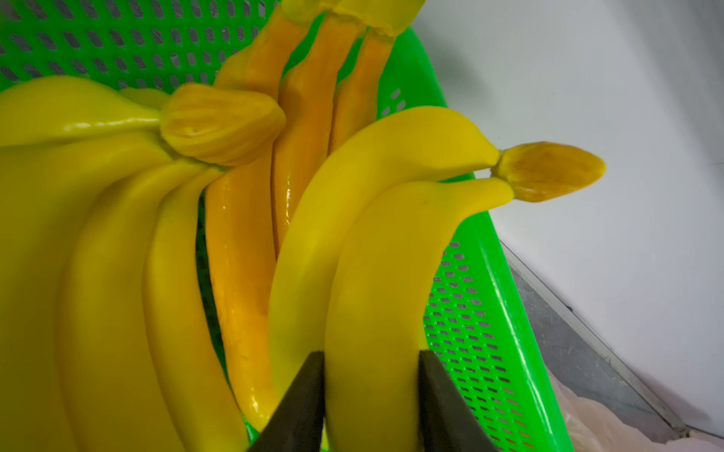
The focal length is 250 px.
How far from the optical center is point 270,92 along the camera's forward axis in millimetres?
103

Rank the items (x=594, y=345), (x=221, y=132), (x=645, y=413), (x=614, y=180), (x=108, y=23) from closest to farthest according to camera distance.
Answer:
1. (x=221, y=132)
2. (x=108, y=23)
3. (x=614, y=180)
4. (x=594, y=345)
5. (x=645, y=413)

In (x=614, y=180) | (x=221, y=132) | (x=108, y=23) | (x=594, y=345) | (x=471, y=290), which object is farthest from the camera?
(x=594, y=345)

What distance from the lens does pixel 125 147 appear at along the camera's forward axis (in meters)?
0.082

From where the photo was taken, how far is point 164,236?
0.338 ft

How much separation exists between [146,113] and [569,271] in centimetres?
39.4

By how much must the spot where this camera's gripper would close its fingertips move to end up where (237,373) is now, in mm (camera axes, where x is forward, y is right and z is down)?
(26, -61, 17)

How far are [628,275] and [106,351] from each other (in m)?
0.408

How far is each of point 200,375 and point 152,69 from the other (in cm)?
13.8

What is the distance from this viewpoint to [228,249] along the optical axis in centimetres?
11.3

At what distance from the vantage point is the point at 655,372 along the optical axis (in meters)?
0.386

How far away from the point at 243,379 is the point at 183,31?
0.158 meters

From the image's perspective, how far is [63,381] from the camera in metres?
0.085

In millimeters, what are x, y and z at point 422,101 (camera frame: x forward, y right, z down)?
(141, 32, -63)

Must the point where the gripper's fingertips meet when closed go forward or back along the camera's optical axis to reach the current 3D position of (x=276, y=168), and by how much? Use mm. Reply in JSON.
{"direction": "forward", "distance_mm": 22}

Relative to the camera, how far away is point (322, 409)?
7.5cm

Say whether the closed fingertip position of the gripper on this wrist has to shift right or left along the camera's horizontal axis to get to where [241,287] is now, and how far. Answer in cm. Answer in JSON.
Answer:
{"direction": "left", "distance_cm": 5.7}

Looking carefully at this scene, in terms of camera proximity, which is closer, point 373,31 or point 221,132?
point 221,132

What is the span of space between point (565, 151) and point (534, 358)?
109 mm

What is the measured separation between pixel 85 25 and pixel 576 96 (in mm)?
261

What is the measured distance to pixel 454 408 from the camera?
6.5 cm

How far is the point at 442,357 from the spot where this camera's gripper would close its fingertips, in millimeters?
122

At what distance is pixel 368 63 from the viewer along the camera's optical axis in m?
0.121

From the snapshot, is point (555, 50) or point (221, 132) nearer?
point (221, 132)

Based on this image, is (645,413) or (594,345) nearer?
(594,345)

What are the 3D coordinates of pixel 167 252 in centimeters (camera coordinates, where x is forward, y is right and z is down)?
(10.4, -8.1, 1.2)

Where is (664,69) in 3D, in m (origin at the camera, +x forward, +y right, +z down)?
(0.139, 0.165, -0.080)
